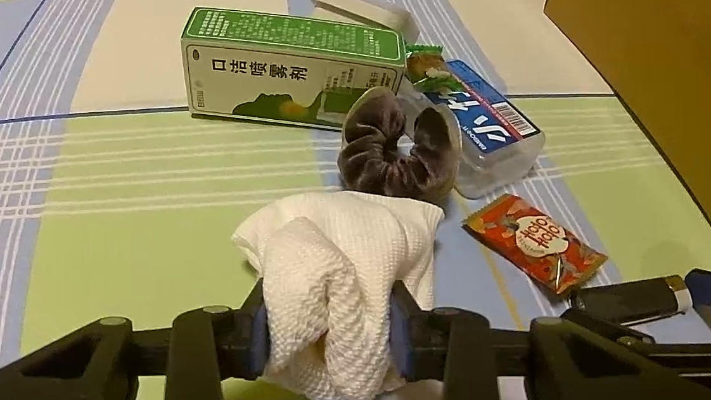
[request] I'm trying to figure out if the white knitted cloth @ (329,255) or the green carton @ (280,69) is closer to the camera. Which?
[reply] the white knitted cloth
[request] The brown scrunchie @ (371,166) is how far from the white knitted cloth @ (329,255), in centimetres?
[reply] around 8.8 cm
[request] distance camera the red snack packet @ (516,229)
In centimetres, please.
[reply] around 21.8 cm
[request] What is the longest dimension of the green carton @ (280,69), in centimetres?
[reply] around 11.2 cm
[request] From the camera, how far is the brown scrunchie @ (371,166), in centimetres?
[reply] around 21.9 cm
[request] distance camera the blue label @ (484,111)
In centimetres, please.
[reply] around 24.9 cm
